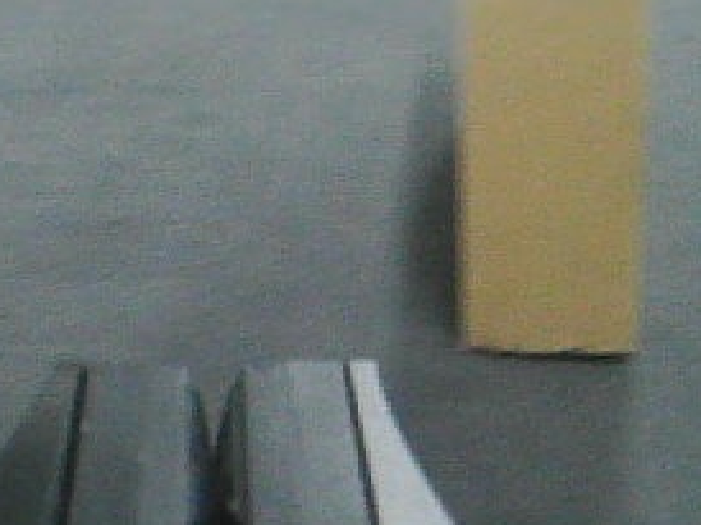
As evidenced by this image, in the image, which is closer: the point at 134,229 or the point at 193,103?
the point at 134,229

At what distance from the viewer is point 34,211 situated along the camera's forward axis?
0.55 m

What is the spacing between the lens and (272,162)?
591 mm

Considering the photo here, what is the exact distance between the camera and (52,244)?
516 millimetres

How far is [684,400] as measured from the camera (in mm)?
422

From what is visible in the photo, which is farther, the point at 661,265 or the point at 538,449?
the point at 661,265

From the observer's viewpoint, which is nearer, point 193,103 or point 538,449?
point 538,449

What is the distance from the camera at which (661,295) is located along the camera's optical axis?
1.571 ft

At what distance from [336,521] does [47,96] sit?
0.61 m

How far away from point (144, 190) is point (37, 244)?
6.6 cm

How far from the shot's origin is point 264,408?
104mm

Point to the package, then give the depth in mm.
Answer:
[553,75], 395 mm

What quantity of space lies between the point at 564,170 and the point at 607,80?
0.03 m

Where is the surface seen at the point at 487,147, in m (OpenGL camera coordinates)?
(0.043, 0.037, -0.408)

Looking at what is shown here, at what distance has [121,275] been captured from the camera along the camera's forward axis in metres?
0.49

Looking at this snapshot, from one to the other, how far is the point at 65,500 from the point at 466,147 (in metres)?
0.33

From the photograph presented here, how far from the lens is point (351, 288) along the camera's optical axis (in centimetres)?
48.0

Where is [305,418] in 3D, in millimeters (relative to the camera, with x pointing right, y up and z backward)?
(-4, -12, -103)
